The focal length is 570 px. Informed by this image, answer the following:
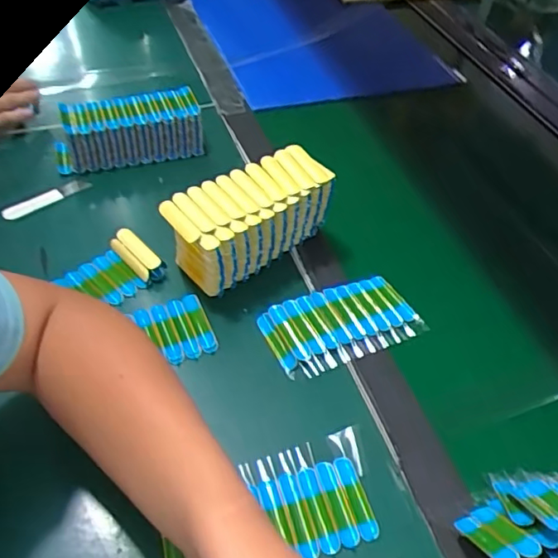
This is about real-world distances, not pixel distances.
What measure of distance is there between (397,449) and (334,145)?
1.773 feet

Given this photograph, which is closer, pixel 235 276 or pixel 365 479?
pixel 365 479

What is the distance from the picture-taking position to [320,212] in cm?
57.3

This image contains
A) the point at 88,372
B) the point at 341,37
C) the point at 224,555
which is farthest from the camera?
the point at 341,37

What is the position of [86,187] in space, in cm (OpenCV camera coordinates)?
(-21.8, -10.3, 64.3)

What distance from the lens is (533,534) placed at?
0.368 metres

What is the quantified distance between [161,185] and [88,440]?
36.8 cm

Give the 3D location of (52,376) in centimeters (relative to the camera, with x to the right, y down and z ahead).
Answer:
(-14.6, 6.3, 36.6)

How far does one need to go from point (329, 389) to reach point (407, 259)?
592 mm

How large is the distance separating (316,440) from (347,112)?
0.534 metres

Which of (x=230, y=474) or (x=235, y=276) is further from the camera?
(x=235, y=276)

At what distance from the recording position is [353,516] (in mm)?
420

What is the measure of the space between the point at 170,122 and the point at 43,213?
174mm

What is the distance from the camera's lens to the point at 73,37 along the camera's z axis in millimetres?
921

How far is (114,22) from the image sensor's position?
93.9 cm

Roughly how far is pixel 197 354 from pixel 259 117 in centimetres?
40.0

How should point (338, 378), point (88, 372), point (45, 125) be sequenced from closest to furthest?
point (88, 372) < point (338, 378) < point (45, 125)

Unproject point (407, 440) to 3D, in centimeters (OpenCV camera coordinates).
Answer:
(10.4, 13.0, 46.0)

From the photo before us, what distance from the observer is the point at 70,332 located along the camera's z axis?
37.1cm

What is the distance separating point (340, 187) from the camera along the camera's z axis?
0.945 m

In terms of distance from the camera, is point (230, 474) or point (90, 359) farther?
point (90, 359)

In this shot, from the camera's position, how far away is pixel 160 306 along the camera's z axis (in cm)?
53.2

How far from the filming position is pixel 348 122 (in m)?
0.845
